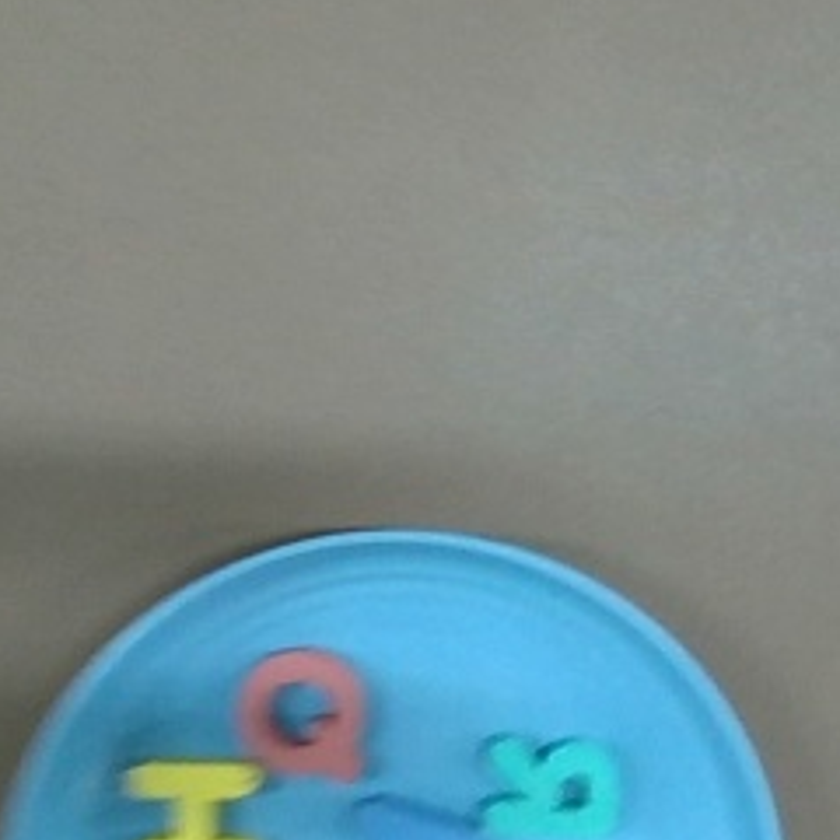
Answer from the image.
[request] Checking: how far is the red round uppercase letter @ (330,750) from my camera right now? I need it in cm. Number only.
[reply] 35.1
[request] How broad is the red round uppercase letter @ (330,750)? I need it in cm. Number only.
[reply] 3.3
